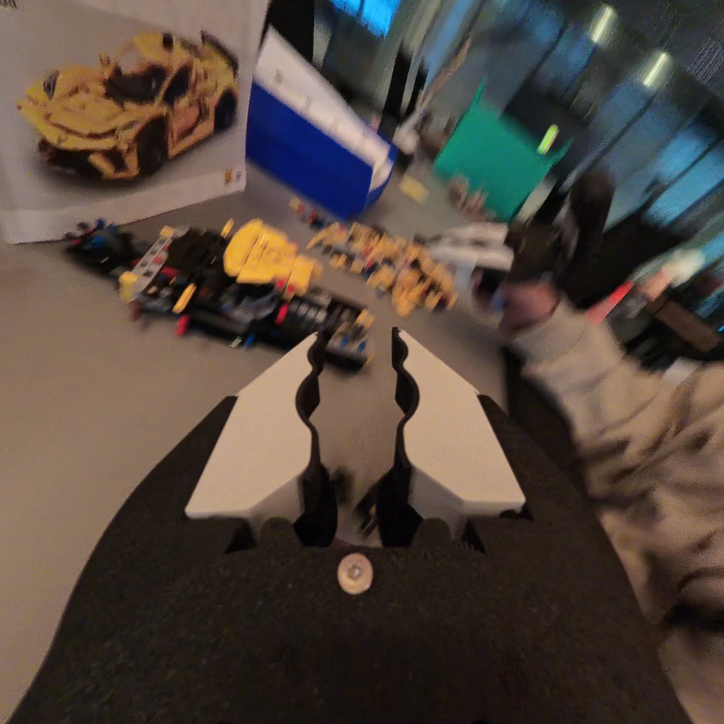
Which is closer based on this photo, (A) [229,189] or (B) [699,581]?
(B) [699,581]

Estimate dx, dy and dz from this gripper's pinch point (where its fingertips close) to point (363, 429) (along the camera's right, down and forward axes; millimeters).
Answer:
(1, 71, 103)

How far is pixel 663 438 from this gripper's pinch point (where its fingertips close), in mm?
447

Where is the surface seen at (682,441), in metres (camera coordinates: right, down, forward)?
(0.359, 0.089, 0.340)

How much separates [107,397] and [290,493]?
0.17 metres

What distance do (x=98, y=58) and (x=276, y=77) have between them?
16.90 inches

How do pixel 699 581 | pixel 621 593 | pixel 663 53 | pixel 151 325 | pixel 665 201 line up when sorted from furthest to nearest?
1. pixel 665 201
2. pixel 663 53
3. pixel 699 581
4. pixel 151 325
5. pixel 621 593

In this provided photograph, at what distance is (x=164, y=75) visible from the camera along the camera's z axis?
24.3 centimetres

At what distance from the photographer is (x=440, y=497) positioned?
67 millimetres

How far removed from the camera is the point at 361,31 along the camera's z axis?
4.53 m

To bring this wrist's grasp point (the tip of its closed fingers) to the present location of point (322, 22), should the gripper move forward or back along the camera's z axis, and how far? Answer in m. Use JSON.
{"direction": "forward", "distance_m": 3.750}

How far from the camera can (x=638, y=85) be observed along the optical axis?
392.7 centimetres

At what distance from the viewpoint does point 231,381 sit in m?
0.23

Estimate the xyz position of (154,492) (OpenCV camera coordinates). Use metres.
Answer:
(-0.045, 0.028, 0.066)

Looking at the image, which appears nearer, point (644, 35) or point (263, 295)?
point (263, 295)

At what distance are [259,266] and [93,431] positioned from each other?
0.14 metres

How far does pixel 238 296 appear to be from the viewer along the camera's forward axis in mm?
241

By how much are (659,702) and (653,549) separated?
0.40 m

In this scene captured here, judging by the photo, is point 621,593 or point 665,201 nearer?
point 621,593

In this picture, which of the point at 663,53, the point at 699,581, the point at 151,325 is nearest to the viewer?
the point at 151,325

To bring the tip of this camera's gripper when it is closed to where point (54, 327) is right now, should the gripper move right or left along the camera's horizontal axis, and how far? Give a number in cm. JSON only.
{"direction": "left", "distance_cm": 19.1}

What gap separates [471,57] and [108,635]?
6911 mm

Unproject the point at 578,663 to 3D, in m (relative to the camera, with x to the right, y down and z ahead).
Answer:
(0.029, 0.041, 0.041)

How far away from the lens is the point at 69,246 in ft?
0.69

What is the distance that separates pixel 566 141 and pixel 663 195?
160.4cm

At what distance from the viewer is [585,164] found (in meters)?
4.58

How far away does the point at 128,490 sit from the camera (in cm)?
15.9
